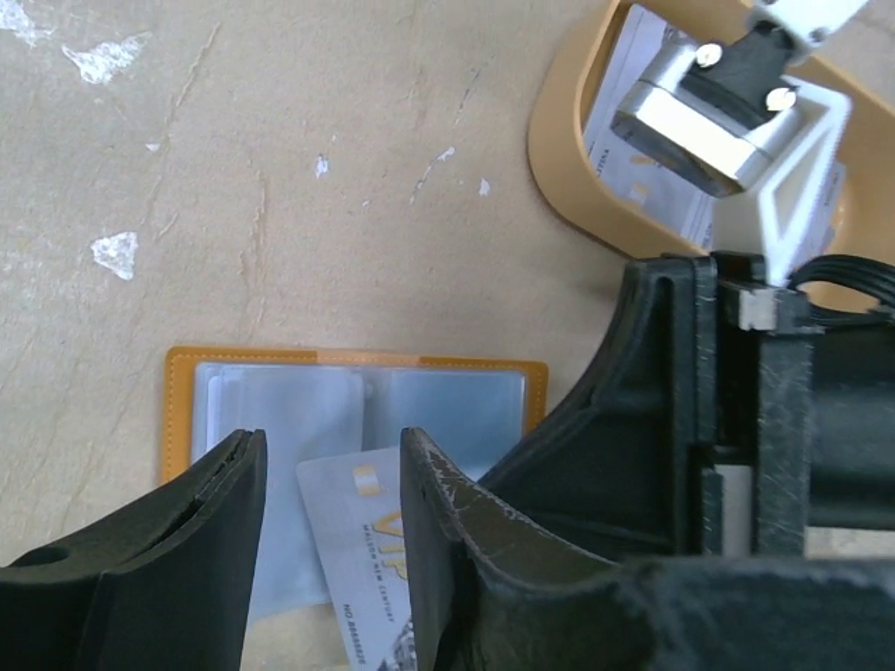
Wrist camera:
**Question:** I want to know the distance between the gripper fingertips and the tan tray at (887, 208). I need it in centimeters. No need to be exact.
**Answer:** Around 31 centimeters.

